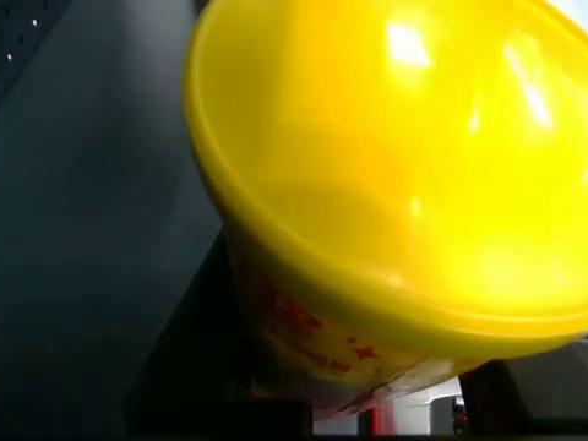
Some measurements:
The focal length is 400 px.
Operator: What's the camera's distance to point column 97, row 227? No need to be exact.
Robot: 27 cm
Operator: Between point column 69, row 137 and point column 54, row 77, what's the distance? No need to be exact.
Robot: 7 cm
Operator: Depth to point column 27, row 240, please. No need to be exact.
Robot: 26 cm
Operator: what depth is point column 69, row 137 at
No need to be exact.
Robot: 31 cm
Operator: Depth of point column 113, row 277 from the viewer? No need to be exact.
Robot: 25 cm
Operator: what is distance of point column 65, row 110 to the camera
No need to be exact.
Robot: 32 cm
